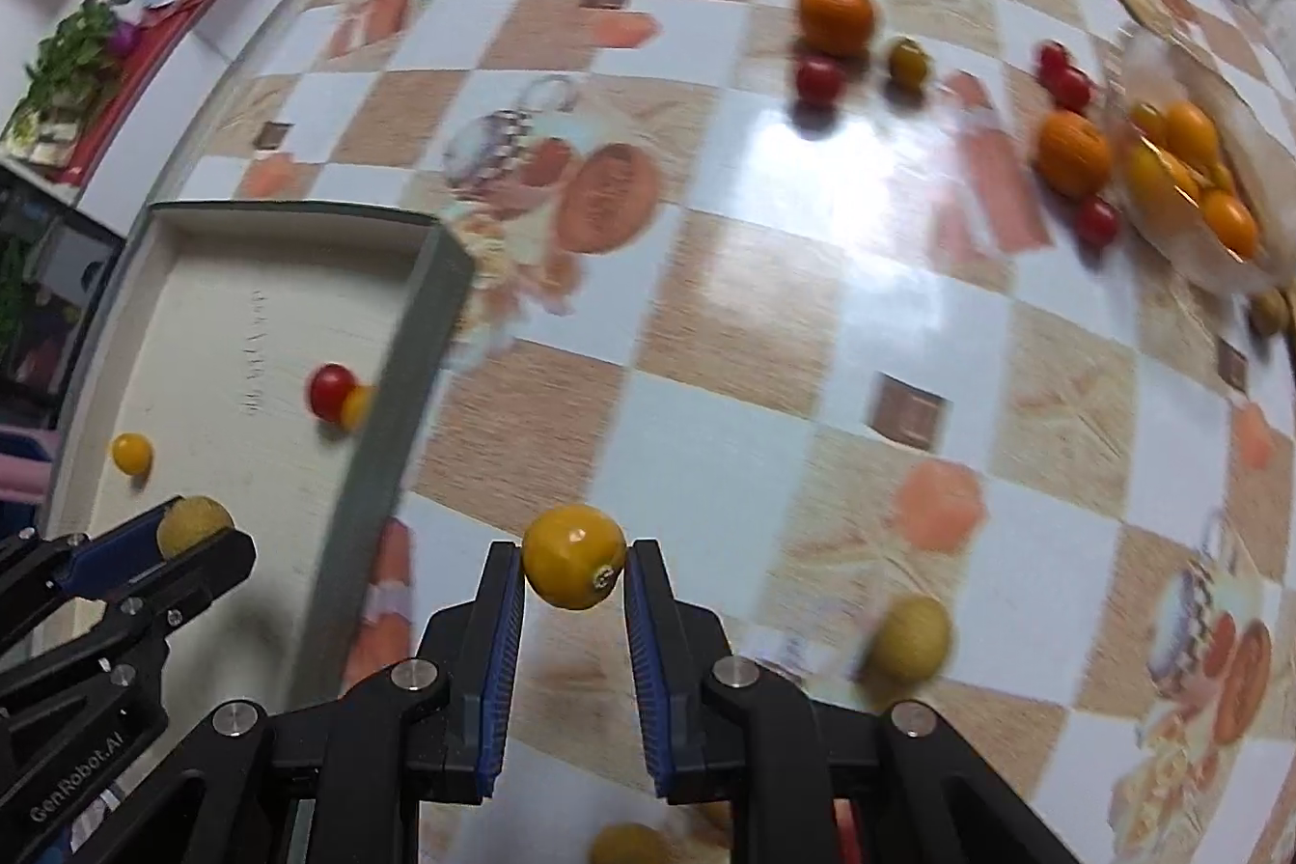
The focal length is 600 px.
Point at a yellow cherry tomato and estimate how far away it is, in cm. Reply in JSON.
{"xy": [571, 547], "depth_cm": 11.3}
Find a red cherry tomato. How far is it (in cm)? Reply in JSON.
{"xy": [330, 382], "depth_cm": 20.6}
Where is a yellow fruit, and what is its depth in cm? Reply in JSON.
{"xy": [630, 857], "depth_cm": 14.0}
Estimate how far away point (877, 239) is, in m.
0.186
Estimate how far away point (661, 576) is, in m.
0.104
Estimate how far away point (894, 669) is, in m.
0.136
